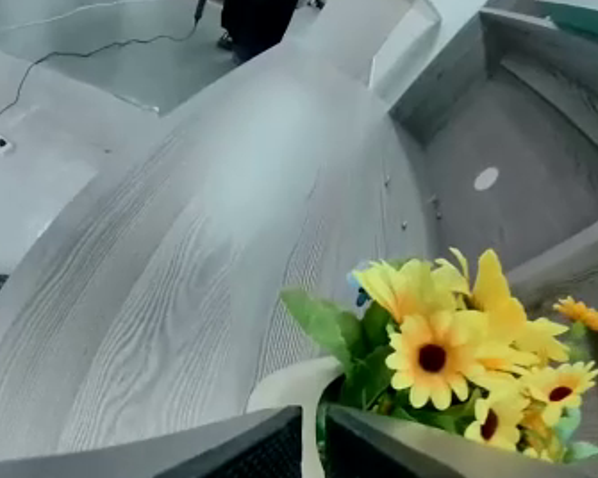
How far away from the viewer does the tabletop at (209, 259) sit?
I'd say 21.0 centimetres.

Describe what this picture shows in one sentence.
A gripper is close to a white vase of yellow flowers, with a grey wood-grain surface and an open grey compartment behind it.

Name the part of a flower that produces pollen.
The anther

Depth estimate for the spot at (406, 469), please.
5.1 centimetres, roughly.

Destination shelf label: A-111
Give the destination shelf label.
The destination shelf label is A-111.

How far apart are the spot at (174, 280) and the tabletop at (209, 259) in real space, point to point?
Just about 3.3 centimetres.

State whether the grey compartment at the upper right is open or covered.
The compartment is open, so its inside can be seen.

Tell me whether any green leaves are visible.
Yes, there are.

